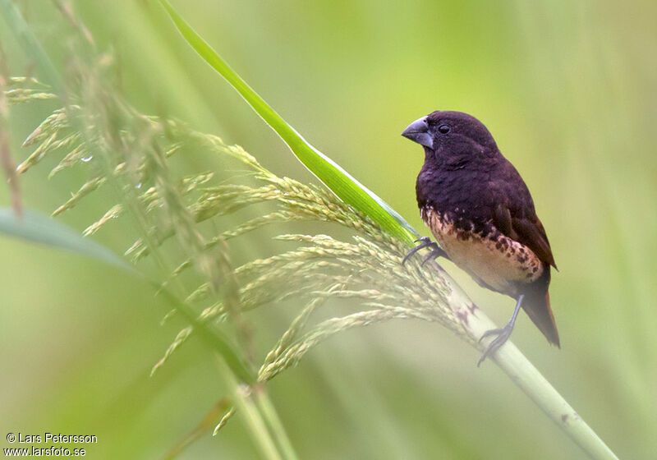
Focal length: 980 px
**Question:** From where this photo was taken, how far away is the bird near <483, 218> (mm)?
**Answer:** 343 millimetres or so.

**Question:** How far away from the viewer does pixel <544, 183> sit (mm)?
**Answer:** Estimated at 428 millimetres.

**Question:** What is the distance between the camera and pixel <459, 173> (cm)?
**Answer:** Approximately 35.1 centimetres.

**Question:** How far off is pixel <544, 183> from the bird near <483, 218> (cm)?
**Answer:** 9.5 centimetres or so.

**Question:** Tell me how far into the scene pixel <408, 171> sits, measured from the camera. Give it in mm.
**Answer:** Close to 437 millimetres.

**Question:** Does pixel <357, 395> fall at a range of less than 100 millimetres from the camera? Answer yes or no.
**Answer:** no

